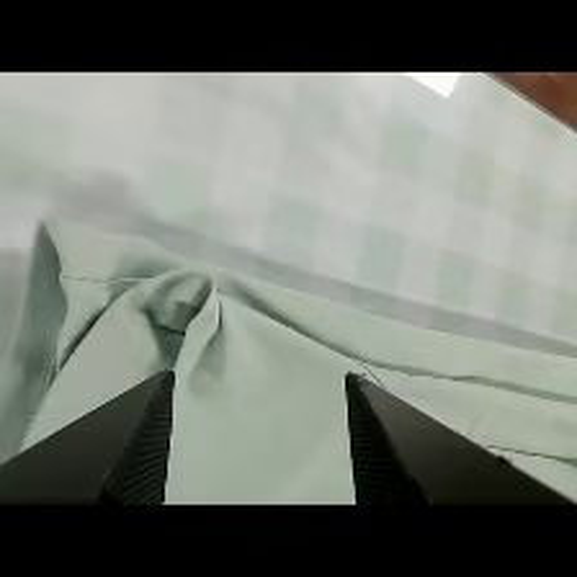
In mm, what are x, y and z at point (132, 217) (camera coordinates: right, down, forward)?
(-69, -41, 311)

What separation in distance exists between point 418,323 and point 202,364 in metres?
0.175

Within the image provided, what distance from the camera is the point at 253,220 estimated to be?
0.352m

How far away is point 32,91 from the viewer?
27.5 cm

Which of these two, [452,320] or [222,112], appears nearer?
[222,112]

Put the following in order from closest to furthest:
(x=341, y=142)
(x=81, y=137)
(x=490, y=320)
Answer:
(x=81, y=137) < (x=341, y=142) < (x=490, y=320)

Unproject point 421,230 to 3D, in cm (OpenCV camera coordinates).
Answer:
(10.6, -4.7, 43.1)

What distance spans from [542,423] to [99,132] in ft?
1.362

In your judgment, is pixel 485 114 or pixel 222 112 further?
pixel 485 114

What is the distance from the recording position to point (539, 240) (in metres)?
0.513

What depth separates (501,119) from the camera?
1.528 feet

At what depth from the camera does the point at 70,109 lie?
286mm

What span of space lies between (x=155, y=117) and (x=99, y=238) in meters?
0.067

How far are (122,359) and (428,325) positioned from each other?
0.231m

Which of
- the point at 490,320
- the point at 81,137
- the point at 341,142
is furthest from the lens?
the point at 490,320

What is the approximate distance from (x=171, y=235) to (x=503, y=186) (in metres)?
0.283

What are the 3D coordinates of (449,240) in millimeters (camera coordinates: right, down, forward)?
(131, -42, 448)

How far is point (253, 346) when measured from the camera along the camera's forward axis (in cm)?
35.2

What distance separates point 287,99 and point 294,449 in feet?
0.676

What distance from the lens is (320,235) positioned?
0.381 meters

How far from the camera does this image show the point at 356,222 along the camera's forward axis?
0.397 m

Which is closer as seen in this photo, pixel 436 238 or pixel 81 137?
pixel 81 137

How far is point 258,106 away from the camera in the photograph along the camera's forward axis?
344 mm
